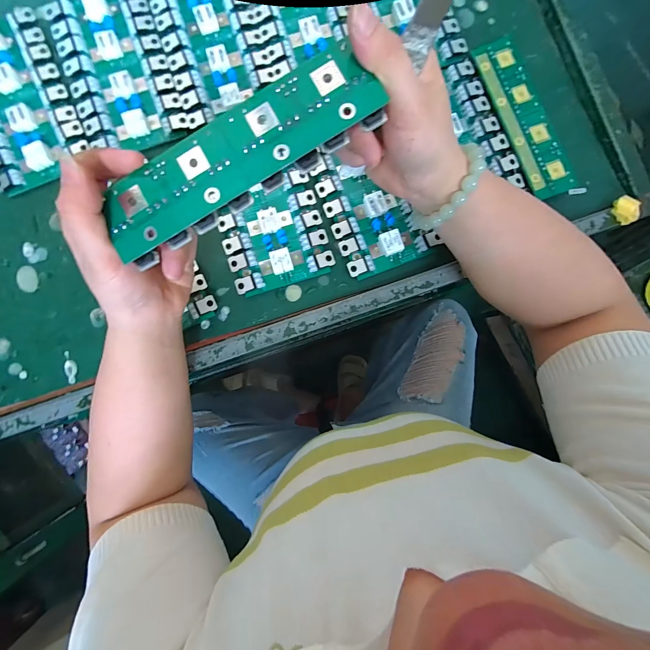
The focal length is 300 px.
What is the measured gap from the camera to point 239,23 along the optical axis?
323 millimetres

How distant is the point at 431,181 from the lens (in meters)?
0.218

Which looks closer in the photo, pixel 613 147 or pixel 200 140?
pixel 200 140

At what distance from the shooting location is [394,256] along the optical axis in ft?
1.028

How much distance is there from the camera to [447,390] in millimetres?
565

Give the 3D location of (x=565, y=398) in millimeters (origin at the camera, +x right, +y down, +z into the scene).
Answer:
(207, 63, 256)

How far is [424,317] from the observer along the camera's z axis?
2.073 ft

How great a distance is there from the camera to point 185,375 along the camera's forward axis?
0.914 feet

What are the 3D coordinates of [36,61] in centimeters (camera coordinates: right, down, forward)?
(-30.6, -28.0, 31.7)

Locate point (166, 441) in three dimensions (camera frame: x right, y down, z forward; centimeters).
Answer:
(-14.9, 11.0, 28.0)

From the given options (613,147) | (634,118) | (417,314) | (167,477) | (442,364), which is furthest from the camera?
(634,118)

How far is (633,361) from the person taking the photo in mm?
228

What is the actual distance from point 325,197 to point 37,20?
0.369 meters

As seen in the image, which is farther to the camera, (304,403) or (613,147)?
(304,403)

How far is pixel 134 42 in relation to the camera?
12.59 inches

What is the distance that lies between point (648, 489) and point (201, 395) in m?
0.674

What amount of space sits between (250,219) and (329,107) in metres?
0.164

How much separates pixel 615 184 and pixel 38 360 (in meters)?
0.631

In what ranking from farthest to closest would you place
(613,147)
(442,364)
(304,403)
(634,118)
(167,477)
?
(634,118) → (304,403) → (442,364) → (613,147) → (167,477)

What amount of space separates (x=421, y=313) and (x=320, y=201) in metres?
0.405

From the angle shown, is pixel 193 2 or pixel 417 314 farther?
pixel 417 314

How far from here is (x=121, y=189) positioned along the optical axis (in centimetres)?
18.1

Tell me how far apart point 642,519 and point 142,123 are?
0.519 m
